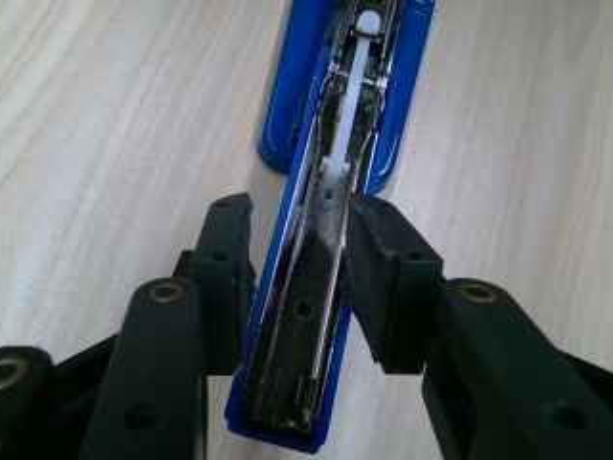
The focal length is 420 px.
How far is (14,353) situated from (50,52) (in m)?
0.133

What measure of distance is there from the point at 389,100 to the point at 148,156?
0.290 ft

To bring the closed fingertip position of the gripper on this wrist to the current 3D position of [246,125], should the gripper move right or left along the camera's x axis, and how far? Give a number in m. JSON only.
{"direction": "left", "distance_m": 0.023}

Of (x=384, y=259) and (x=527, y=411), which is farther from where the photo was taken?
(x=384, y=259)

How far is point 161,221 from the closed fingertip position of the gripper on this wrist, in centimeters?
5.7

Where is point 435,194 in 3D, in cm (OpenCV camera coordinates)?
(4.8, -1.3, 16.1)

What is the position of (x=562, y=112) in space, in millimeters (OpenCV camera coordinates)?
(107, -50, 184)

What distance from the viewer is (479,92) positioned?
17.8 cm

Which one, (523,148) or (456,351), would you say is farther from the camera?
(523,148)

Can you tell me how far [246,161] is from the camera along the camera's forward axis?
5.91 inches

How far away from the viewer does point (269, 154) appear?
0.144 meters

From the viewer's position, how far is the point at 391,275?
0.076 m

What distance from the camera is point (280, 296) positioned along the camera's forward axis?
10.5 centimetres

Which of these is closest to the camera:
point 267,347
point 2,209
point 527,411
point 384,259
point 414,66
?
point 527,411

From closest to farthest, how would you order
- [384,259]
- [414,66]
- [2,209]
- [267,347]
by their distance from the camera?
[384,259] < [267,347] < [2,209] < [414,66]

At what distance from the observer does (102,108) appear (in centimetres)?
14.5

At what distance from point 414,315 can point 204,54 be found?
131 millimetres

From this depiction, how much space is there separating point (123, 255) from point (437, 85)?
0.458ft

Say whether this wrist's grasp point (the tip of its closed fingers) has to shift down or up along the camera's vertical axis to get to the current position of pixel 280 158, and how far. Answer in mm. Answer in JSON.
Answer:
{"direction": "up", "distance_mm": 31}

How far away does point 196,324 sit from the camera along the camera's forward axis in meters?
0.065

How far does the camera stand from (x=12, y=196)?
131 millimetres

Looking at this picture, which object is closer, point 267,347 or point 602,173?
point 267,347

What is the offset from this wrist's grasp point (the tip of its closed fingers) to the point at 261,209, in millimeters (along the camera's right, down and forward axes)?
(-16, -14, 33)

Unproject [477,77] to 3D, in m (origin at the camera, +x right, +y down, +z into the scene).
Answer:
(0.071, -0.064, 0.180)

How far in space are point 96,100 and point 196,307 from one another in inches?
4.47

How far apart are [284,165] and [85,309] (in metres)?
0.081

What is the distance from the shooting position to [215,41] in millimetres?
161
